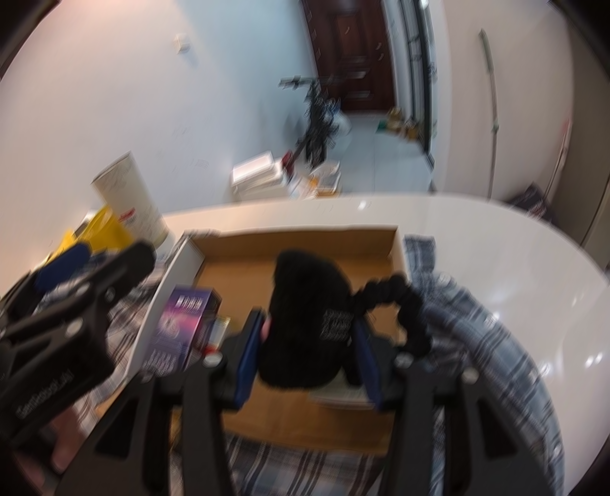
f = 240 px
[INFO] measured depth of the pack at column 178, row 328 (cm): 17
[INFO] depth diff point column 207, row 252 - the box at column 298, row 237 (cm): 4
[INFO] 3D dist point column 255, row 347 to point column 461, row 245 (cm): 26
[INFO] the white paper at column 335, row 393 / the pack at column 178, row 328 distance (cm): 14
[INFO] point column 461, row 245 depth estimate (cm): 24
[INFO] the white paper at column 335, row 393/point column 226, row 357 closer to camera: point column 226, row 357
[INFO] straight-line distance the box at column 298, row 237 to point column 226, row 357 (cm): 16
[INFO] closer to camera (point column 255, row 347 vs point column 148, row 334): point column 255, row 347
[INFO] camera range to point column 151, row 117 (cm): 68
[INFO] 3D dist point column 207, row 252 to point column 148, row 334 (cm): 12
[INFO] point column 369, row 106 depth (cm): 310
